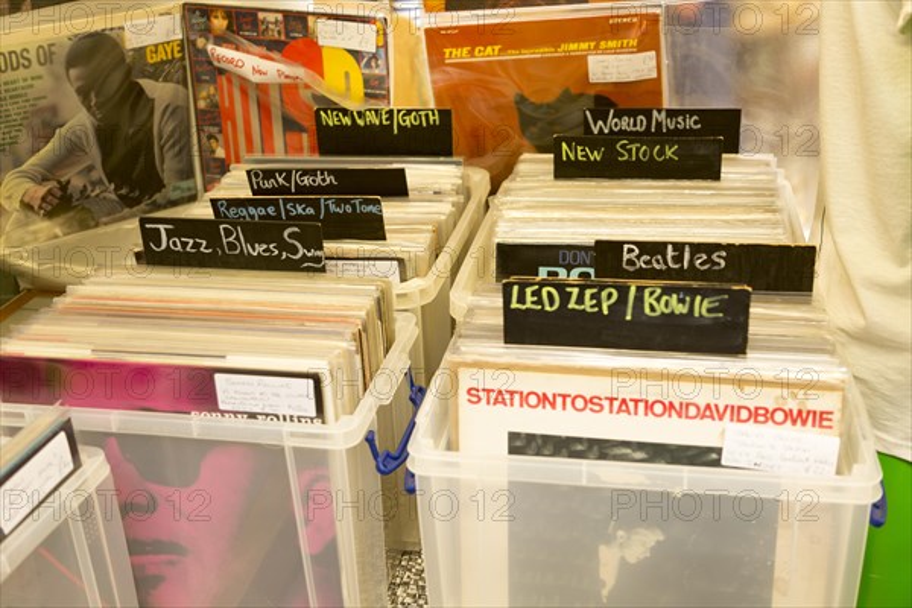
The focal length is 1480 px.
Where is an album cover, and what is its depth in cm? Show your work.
Pixel: (538, 78)
Opposite edges: (435, 99), (660, 50)
Span in pixels = √((660 − 435)² + (99 − 50)²) = 230 px
Real span ≈ 29.2 cm
Distance = focal length × real span / span in pixels = 1480 × 29.2 / 230 = 187.9 cm
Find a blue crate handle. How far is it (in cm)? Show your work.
Pixel: (403, 446)
Opposite edges: (389, 473), (411, 370)
Span in pixels = √((411 − 389)² + (473 − 370)²) = 105 px
Real span ≈ 10.0 cm
Distance = focal length × real span / span in pixels = 1480 × 10.0 / 105 = 141.0 cm
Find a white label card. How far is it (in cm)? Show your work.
Pixel: (780, 450)
Opposite edges: (724, 444), (838, 458)
Span in pixels = √((838 − 724)² + (458 − 444)²) = 115 px
Real span ≈ 10.0 cm
Distance = focal length × real span / span in pixels = 1480 × 10.0 / 115 = 128.7 cm
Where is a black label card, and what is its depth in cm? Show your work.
Pixel: (625, 315)
Opposite edges: (503, 309), (747, 321)
Span in pixels = √((747 − 503)² + (321 − 309)²) = 244 px
Real span ≈ 21.8 cm
Distance = focal length × real span / span in pixels = 1480 × 21.8 / 244 = 132.2 cm
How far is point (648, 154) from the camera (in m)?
1.654
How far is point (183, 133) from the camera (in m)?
2.001
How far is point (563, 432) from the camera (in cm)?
133.9
